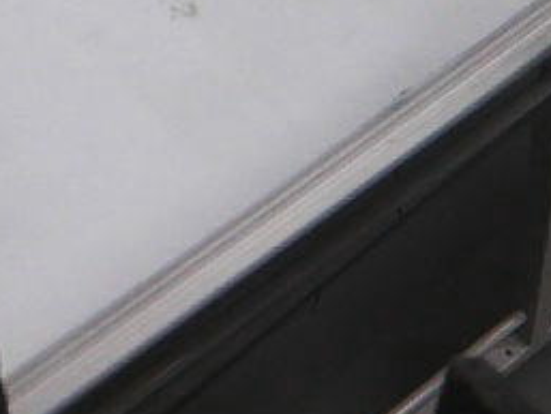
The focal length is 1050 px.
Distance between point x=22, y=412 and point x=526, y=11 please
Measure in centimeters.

Somewhere around 22.2 cm.

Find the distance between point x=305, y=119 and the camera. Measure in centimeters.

It's roughly 35.7 cm from the lens.

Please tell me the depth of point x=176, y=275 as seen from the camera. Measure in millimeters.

348 mm, roughly.

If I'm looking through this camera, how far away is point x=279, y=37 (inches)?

About 13.6 in from the camera.

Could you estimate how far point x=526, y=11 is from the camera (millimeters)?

384 mm from the camera.

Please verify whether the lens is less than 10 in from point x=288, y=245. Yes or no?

No.

